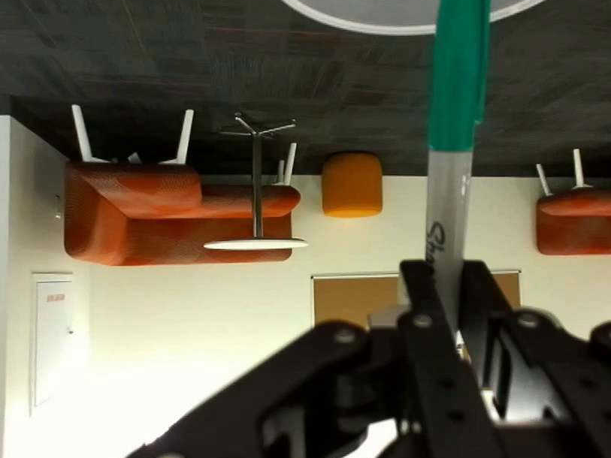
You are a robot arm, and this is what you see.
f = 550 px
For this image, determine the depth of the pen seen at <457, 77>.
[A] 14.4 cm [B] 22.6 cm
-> A
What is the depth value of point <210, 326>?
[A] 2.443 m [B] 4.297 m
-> B
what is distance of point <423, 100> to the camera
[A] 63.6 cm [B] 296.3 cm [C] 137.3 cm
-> B
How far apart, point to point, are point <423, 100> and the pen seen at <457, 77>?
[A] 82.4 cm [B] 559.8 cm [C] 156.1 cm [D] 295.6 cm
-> D
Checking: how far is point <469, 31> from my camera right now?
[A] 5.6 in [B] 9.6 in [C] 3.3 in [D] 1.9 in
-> A
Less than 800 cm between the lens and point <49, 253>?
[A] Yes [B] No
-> A
